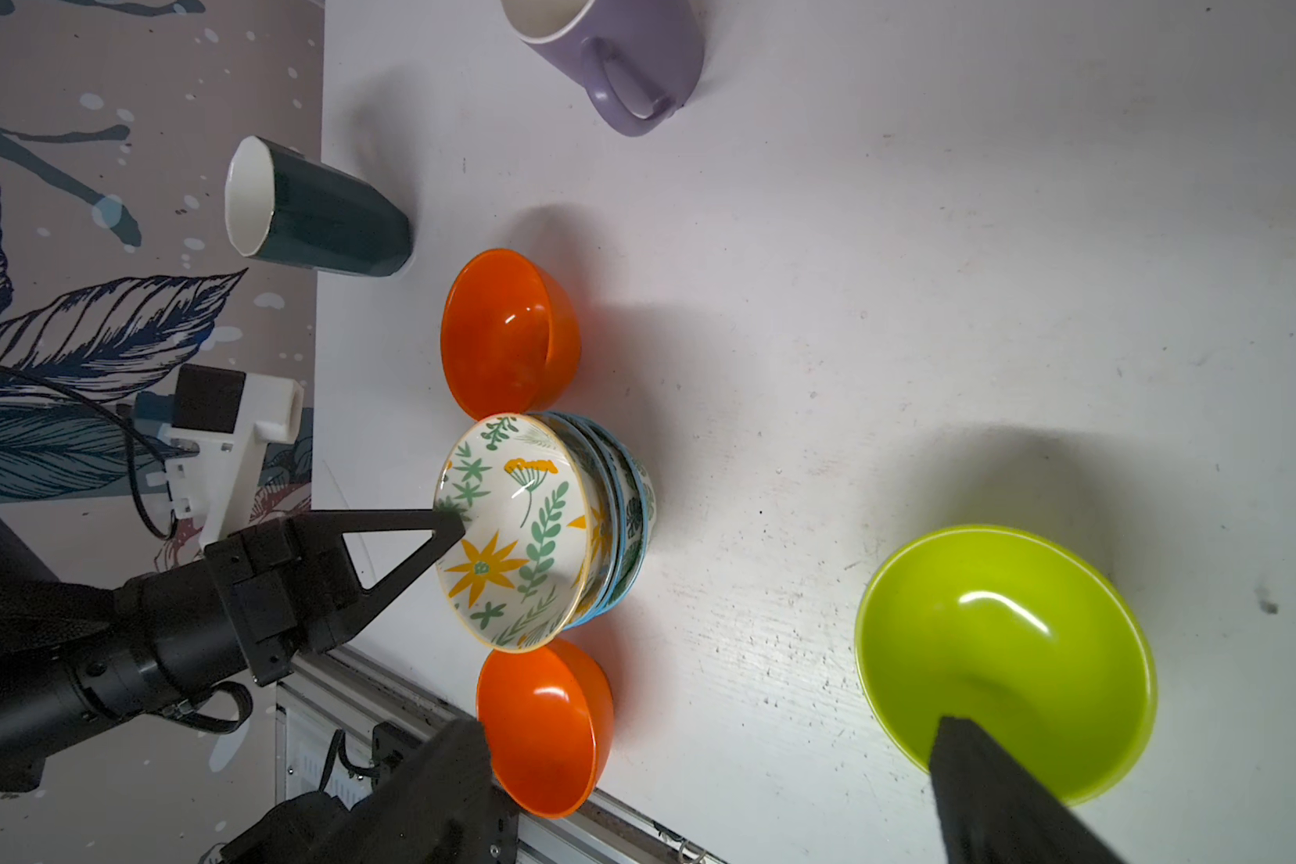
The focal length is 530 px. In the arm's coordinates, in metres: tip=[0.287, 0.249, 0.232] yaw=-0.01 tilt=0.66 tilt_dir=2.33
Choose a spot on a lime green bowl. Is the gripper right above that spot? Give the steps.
Lime green bowl: pixel (1001, 636)
Spot straight below the gripper: (883, 567)
Offset right in the picture ≈ 0.047 m
Offset up in the picture ≈ -0.036 m
Picture right, in the arm's axes = (cos(yaw), sin(yaw)) = (cos(-0.01), sin(-0.01)) = (1.000, -0.010)
Picture up, in the arm's axes = (-sin(yaw), cos(yaw)) = (0.010, 1.000)
Move = offset right · picture right + offset up · picture up = 0.047 · (1.000, -0.010) + (-0.036) · (0.010, 1.000) = (0.047, -0.036) m
Goal = tip + move = (0.287, 0.249) + (0.047, -0.036) = (0.334, 0.213) m
Length of the move = √(0.047² + (-0.036)²) = 0.059 m
Lined up (within 0.02 m)? 0.059 ≥ 0.02, so no
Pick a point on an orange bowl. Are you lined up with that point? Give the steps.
Orange bowl: pixel (511, 340)
Spot straight below the gripper: (883, 567)
Offset right in the picture ≈ -0.276 m
Offset up in the picture ≈ 0.124 m
Picture right, in the arm's axes = (cos(yaw), sin(yaw)) = (cos(-0.01), sin(-0.01)) = (1.000, -0.010)
Picture up, in the arm's axes = (-sin(yaw), cos(yaw)) = (0.010, 1.000)
Move = offset right · picture right + offset up · picture up = -0.276 · (1.000, -0.010) + 0.124 · (0.010, 1.000) = (-0.275, 0.127) m
Goal = tip + move = (0.287, 0.249) + (-0.275, 0.127) = (0.012, 0.376) m
Length of the move = √((-0.275)² + 0.127²) = 0.303 m
Lined up (within 0.02 m)? 0.303 ≥ 0.02, so no
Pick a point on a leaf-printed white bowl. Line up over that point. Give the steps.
Leaf-printed white bowl: pixel (516, 575)
Spot straight below the gripper: (883, 567)
Offset right in the picture ≈ -0.207 m
Offset up in the picture ≈ -0.022 m
Picture right, in the arm's axes = (cos(yaw), sin(yaw)) = (cos(-0.01), sin(-0.01)) = (1.000, -0.010)
Picture up, in the arm's axes = (-sin(yaw), cos(yaw)) = (0.010, 1.000)
Move = offset right · picture right + offset up · picture up = -0.207 · (1.000, -0.010) + (-0.022) · (0.010, 1.000) = (-0.207, -0.020) m
Goal = tip + move = (0.287, 0.249) + (-0.207, -0.020) = (0.080, 0.229) m
Length of the move = √((-0.207)² + (-0.020)²) = 0.208 m
Lined up already (within 0.02 m)? 0.208 ≥ 0.02, so no
